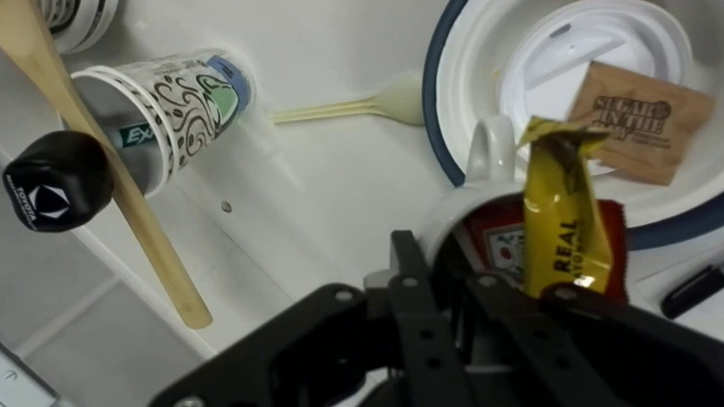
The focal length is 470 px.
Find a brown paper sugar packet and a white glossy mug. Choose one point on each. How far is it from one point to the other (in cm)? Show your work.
Brown paper sugar packet: at (643, 120), depth ≈ 25.0 cm
White glossy mug: at (449, 210), depth ≈ 16.2 cm
Difference across the image ≈ 13.1 cm
Depth difference = 25.0 - 16.2 = 8.8 cm
Distance = √(difference across the image² + depth difference²) = √(13.1² + 8.8²) = 15.8 cm
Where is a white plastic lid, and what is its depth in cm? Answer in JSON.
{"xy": [620, 38], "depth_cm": 24.7}
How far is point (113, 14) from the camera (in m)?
0.396
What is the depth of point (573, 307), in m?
0.115
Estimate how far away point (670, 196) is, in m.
0.245
